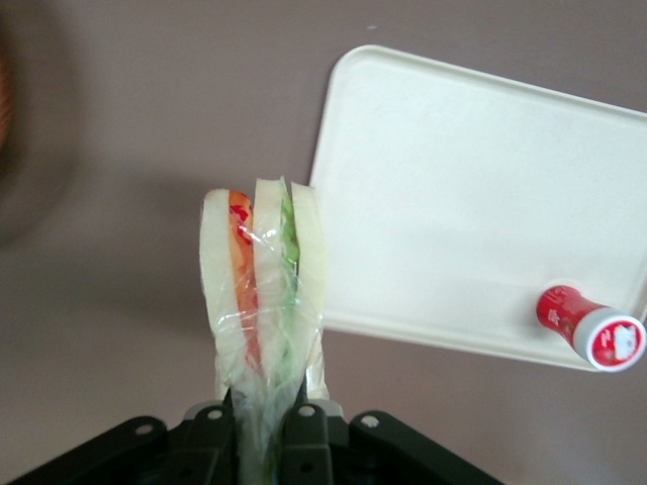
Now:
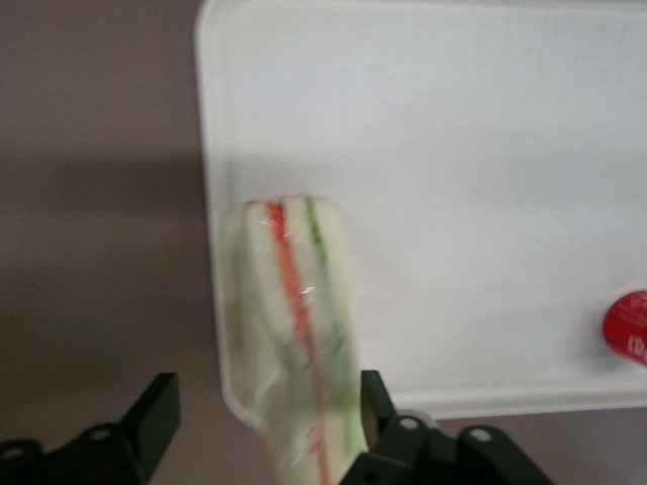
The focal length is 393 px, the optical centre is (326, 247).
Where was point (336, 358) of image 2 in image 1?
moved
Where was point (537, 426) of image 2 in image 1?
[483, 369]
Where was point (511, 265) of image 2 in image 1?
[484, 249]
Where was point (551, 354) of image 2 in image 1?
[500, 317]
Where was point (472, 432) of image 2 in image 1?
on the gripper
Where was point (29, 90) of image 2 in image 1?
[225, 83]
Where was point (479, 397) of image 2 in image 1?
[448, 337]
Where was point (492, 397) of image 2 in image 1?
[457, 339]
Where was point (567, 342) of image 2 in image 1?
[512, 310]
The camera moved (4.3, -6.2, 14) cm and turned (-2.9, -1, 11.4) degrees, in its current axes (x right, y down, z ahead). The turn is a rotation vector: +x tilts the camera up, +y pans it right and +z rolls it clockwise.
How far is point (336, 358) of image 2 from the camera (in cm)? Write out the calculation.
Same point in image 1: it moved, so can't triangulate
Estimated depth ≈ 18.3 cm
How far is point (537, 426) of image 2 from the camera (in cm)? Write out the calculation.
Same point in image 1: (483, 369)
Lens distortion: small
Corrected for the turn = (483, 369) rotated by (2.9, 1, -11.4) degrees = (508, 315)
Disparity in y = 315 - 426 = -111 px
Pixels from centre = 315 - 247 = 68 px
Depth = (focal length · move down - pixels from centre · move ahead) / disparity = (393 · (-6.2) - 68 · 14) / (-111) = (-2436.6 - 952) / (-111) = -3388.6 / (-111) = 30.5 cm
